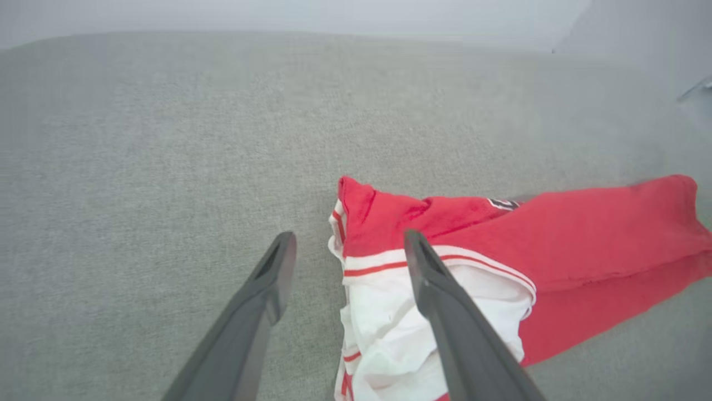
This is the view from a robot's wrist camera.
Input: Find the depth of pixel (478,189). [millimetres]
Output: about 258 mm
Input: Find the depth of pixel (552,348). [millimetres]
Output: about 211 mm
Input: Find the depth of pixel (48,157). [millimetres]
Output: about 212 mm
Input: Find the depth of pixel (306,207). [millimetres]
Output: about 225 mm
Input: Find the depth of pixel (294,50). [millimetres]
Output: about 323 mm
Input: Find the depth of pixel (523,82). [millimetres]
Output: about 359 mm
